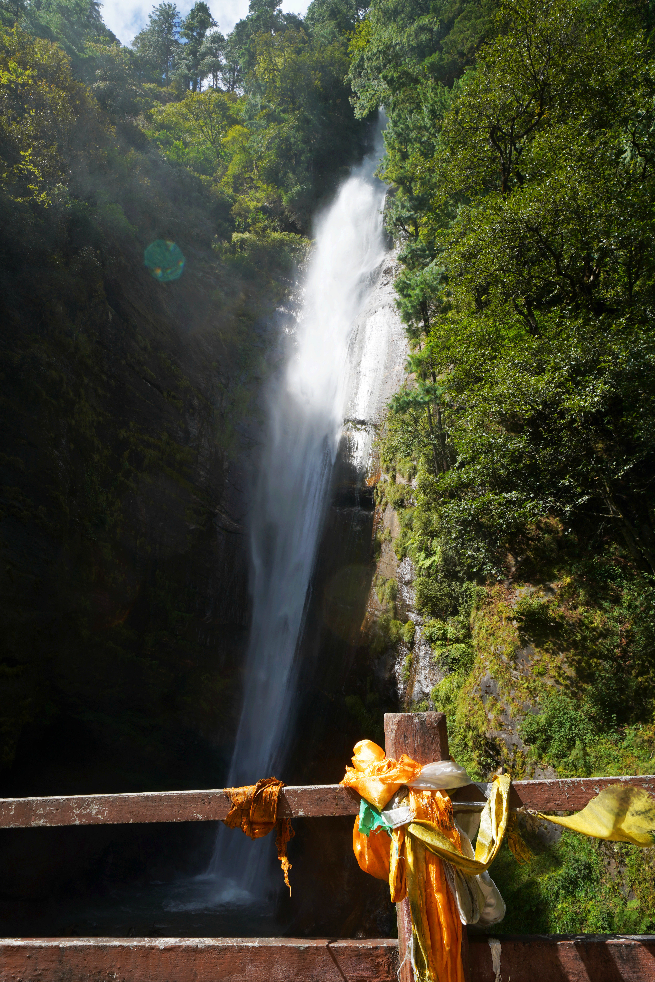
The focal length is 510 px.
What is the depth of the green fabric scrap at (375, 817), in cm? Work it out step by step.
Endpoints: (366, 800), (366, 835)
Actual size ≈ 16.3 cm
Size in the image = 835 - 800 = 35 px
Distance from the camera = focal length × actual size / size in the image = 510 × 16.3 / 35 = 237.5 cm
